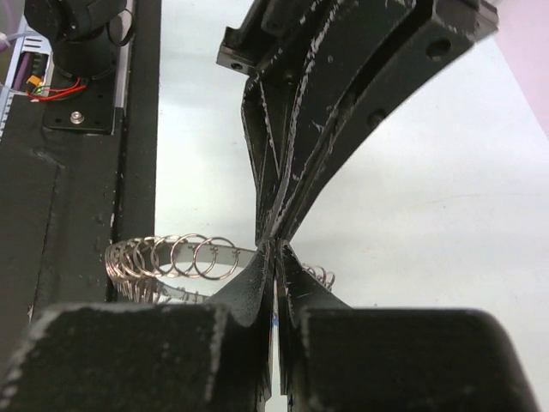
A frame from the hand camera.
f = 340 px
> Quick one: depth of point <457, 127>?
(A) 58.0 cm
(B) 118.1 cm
(A) 58.0 cm
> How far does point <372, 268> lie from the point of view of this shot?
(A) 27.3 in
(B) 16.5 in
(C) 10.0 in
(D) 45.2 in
(B) 16.5 in
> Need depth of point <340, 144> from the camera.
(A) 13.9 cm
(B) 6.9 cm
(A) 13.9 cm
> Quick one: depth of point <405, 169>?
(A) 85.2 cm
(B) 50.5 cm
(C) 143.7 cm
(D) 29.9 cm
(B) 50.5 cm
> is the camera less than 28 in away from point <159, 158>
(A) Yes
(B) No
(A) Yes
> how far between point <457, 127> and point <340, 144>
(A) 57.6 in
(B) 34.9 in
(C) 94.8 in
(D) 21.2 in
(D) 21.2 in
